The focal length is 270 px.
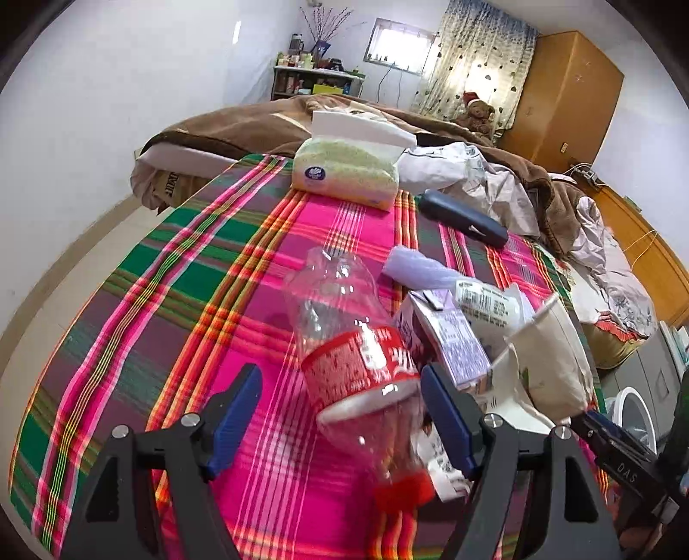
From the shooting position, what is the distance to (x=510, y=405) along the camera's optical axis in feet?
0.428

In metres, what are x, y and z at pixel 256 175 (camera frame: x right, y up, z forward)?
(-0.120, 0.172, 0.335)

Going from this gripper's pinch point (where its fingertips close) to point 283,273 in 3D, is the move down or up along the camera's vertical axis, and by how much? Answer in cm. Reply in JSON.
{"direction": "up", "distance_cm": 5.5}

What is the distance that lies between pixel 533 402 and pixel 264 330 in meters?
0.198

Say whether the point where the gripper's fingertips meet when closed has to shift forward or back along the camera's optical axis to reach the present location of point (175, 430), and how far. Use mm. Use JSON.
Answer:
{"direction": "back", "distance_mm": 66}

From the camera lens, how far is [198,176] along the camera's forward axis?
1.559 feet

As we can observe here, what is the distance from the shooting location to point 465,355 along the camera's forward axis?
0.138 metres

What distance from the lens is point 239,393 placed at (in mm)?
90

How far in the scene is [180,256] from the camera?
0.206 m

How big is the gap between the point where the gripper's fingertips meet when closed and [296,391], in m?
0.046

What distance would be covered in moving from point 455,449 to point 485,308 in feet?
0.424

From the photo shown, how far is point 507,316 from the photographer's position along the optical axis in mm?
170

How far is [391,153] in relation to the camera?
302mm

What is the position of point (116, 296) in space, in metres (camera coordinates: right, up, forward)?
(-0.184, 0.001, 0.161)

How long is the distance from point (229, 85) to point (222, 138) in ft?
4.721

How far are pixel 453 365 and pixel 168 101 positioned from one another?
1.571 m

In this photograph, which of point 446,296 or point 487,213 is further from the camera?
point 487,213

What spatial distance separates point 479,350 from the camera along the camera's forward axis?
0.143 meters

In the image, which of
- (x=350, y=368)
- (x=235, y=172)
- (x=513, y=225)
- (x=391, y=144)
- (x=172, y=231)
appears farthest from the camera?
(x=513, y=225)

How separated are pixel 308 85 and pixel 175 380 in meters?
2.565

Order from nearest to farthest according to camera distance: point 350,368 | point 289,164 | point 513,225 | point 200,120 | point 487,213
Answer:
point 350,368 → point 289,164 → point 200,120 → point 487,213 → point 513,225

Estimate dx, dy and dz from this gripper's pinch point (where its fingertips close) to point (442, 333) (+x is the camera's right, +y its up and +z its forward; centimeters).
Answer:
(6.0, 1.4, 1.5)

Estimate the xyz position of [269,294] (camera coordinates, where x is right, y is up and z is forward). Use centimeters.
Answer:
(-5.6, 0.3, 20.3)

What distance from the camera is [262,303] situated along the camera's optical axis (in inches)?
7.73

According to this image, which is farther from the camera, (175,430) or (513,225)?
(513,225)

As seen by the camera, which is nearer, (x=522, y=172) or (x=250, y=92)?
(x=522, y=172)

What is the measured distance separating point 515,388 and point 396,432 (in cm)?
8.3
